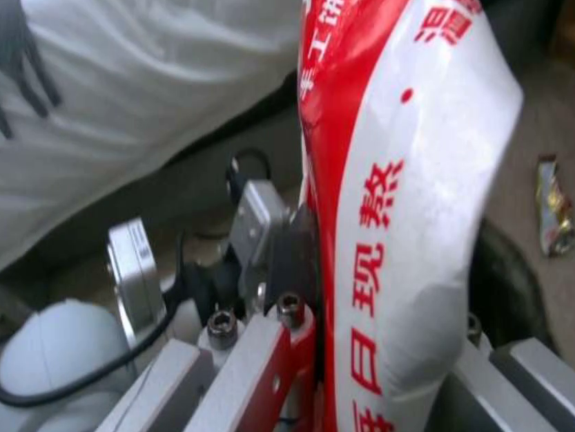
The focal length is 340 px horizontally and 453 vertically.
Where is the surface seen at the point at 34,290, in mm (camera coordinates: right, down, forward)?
(-659, 146, 877)

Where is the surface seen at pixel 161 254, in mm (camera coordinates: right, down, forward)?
(-339, 78, 906)

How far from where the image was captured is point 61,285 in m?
0.906

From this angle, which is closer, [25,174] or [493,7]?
[25,174]

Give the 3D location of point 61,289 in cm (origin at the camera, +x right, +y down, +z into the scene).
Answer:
(-60.6, 14.7, 90.2)

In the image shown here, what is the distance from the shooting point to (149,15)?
0.555 meters

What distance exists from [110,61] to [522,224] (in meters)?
0.858

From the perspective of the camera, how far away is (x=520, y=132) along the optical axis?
33.60 inches

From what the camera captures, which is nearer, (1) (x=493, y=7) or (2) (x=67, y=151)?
(2) (x=67, y=151)

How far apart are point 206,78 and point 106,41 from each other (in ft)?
0.539

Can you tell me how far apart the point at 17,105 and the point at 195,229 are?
1.482 feet

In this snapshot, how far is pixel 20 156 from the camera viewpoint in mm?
585

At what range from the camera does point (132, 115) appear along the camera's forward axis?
61.1 centimetres

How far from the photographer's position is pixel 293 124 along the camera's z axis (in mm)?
802

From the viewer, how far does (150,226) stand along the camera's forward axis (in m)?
0.890

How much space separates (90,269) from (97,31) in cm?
54.3

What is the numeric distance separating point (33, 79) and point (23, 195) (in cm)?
17.8

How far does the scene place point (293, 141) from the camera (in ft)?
2.742

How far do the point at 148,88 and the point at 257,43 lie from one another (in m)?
0.206

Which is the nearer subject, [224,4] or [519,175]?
[224,4]

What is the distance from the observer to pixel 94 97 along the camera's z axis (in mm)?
572
